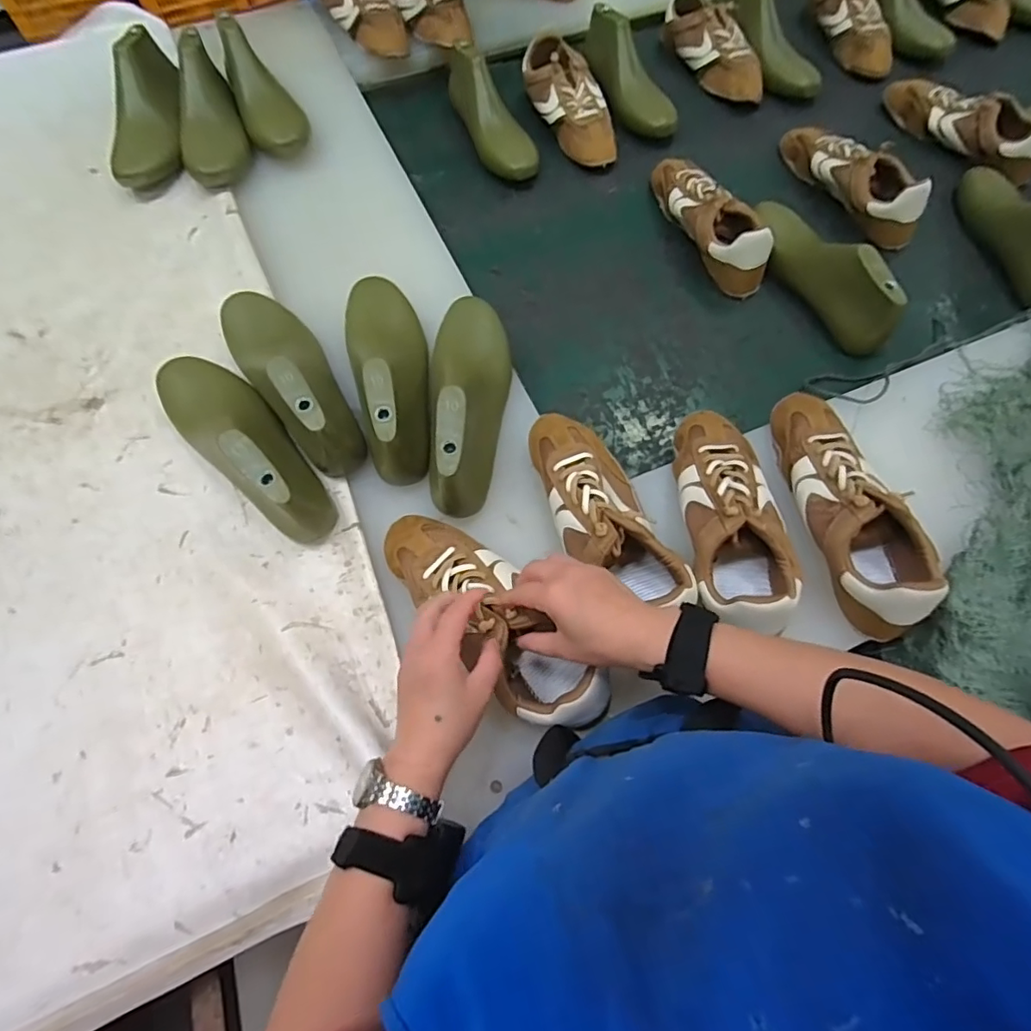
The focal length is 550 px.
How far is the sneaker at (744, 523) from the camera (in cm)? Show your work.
Edges: (709, 411), (762, 633)
Physical span parallel to the image plane ≈ 22.2 cm
Apparent span = √((762 - 709)² + (633 - 411)²) = 228 px
Distance from the camera = focal length · physical span / apparent span = 550 · 22.2 / 228 = 53.6 cm
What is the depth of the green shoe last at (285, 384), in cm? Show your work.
Edges: (231, 294), (361, 466)
Physical span parallel to the image plane ≈ 22.9 cm
Apparent span = √((361 - 231)² + (466 - 294)²) = 216 px
Distance from the camera = focal length · physical span / apparent span = 550 · 22.9 / 216 = 58.3 cm
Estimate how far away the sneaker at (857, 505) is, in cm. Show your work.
Edges: (796, 393), (901, 636)
Physical span parallel to the image plane ≈ 26.2 cm
Apparent span = √((901 - 796)² + (636 - 393)²) = 265 px
Distance from the camera = focal length · physical span / apparent span = 550 · 26.2 / 265 = 54.4 cm
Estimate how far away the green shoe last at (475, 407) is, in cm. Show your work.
Edges: (470, 295), (470, 516)
Physical span parallel to the image plane ≈ 23.0 cm
Apparent span = 516 - 295 = 221 px
Distance from the camera = focal length · physical span / apparent span = 550 · 23.0 / 221 = 57.2 cm
